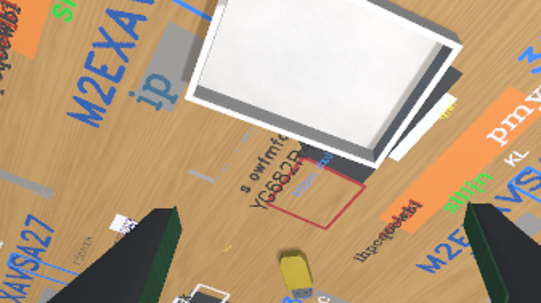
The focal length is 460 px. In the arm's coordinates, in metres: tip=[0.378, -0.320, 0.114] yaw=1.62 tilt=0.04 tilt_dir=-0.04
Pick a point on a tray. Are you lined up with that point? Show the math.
Tray: pixel (317, 56)
Spot straight below the gripper: (320, 26)
Error right in the picture ≈ -0.002 m
Error up in the picture ≈ -0.015 m
Picture right, in the arm's axes = (cos(yaw), sin(yaw)) = (cos(1.62), sin(1.62)) = (-0.049, 0.999)
Picture up, in the arm's axes = (-sin(yaw), cos(yaw)) = (-0.999, -0.049)
Move = error right × picture right + error up × picture up = -0.002 × (-0.049, 0.999) + (-0.015) × (-0.999, -0.049) = (0.015, -0.001) m
Target = tip + move = (0.378, -0.320) + (0.015, -0.001) = (0.393, -0.321) m
Distance to move = √(0.015² + (-0.001)²) = 0.015 m
Lined up (within 0.02 m)? 0.015 < 0.02, so yes
